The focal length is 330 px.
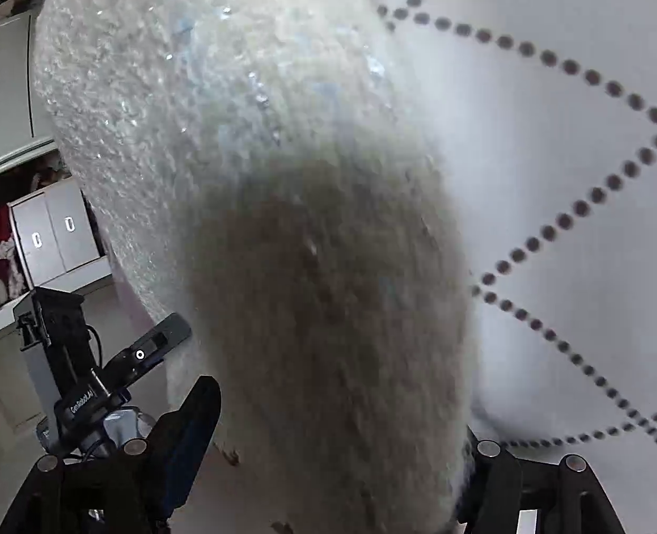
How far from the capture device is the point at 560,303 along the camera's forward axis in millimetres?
69

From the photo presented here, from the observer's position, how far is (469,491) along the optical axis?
0.229 ft

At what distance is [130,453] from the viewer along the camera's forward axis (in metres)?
0.066

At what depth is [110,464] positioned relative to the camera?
6.0 centimetres

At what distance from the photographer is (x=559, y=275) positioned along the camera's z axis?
0.221 ft
